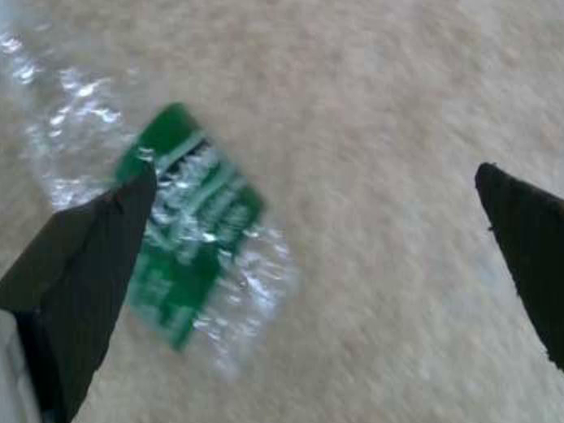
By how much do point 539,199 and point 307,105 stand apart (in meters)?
0.132

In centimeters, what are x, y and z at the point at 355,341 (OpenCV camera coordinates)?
(3.5, 4.7, 19.1)

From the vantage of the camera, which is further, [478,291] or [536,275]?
[478,291]

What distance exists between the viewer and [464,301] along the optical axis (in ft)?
0.711

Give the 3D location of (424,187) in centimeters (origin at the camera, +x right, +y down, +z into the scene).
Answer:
(8.2, -1.1, 22.4)

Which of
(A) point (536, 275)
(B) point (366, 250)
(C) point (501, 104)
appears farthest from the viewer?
(C) point (501, 104)

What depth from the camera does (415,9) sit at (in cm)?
25.4

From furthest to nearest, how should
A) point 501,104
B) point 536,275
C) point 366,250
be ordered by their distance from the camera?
point 501,104 → point 366,250 → point 536,275

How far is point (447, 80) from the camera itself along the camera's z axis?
25.0cm

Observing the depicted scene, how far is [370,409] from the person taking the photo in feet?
0.611

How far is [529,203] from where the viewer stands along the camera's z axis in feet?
0.322

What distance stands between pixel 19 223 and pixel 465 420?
0.711 feet

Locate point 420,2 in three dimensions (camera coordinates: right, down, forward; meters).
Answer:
(0.094, -0.106, 0.258)

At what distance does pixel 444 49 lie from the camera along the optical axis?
0.255 m

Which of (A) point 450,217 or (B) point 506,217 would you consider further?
(A) point 450,217

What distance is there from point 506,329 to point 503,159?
3.25 inches

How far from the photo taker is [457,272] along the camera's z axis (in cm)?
21.9

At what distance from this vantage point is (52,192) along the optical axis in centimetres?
16.2

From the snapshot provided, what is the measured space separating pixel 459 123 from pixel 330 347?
0.140 m

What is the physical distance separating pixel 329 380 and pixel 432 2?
0.202 meters

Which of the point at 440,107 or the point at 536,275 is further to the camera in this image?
the point at 440,107

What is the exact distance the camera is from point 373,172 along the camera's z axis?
215mm

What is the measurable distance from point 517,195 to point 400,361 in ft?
0.364
